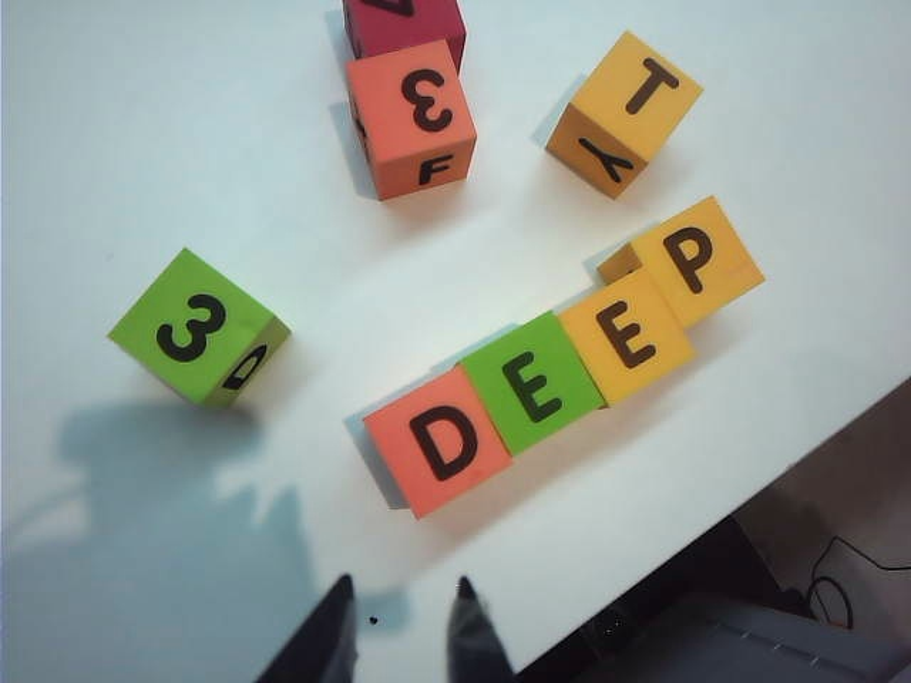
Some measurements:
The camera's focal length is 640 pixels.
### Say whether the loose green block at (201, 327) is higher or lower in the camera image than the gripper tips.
higher

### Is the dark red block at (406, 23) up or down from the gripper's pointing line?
up

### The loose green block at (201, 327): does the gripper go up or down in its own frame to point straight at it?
down

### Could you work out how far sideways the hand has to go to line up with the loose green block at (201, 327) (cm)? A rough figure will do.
left 11 cm

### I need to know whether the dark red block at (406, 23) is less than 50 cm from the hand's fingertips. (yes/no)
yes

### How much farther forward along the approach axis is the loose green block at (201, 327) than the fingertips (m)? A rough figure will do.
~0.18 m

